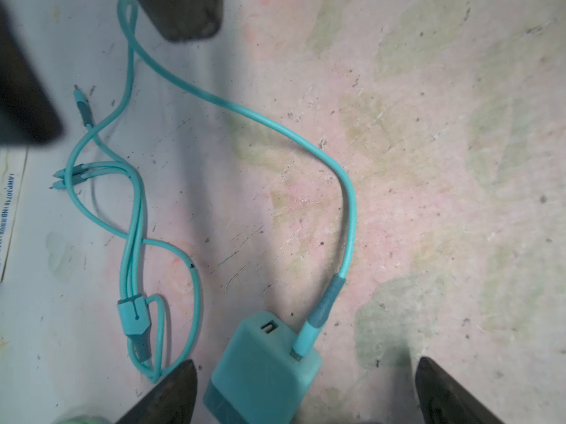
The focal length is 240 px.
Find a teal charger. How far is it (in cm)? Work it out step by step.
Position in the image: (260, 382)
Endpoints: (223, 355), (302, 398)
Apparent size = √((302 − 223)² + (398 − 355)²) = 90 px
Real size ≈ 4.1 cm
Distance = focal length × real size ÷ apparent size = 240 × 4.1 ÷ 90 = 10.9 cm
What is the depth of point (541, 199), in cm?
8.9
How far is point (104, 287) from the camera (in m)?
0.19
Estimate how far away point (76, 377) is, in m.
0.20
